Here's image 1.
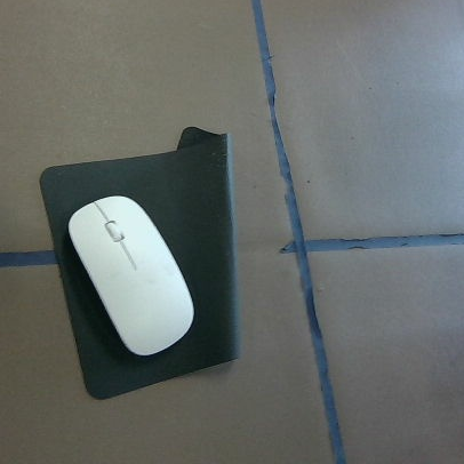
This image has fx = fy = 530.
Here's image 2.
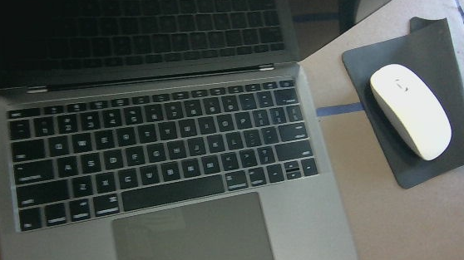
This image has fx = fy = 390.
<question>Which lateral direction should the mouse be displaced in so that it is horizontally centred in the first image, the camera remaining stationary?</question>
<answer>right</answer>
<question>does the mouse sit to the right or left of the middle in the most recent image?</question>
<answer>right</answer>
